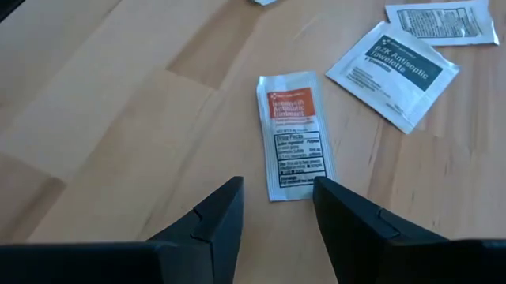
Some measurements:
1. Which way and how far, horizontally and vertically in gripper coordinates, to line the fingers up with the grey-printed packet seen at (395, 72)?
In the gripper's frame, pointing the fingers straight at the grey-printed packet seen at (395, 72) calls for a shift of 2.5 inches to the right and 1.7 inches up.
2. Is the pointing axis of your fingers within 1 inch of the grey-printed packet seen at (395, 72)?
No
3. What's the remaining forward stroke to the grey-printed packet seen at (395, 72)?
The remaining forward travel before the fingers are even with the grey-printed packet seen at (395, 72) is 1.8 inches.
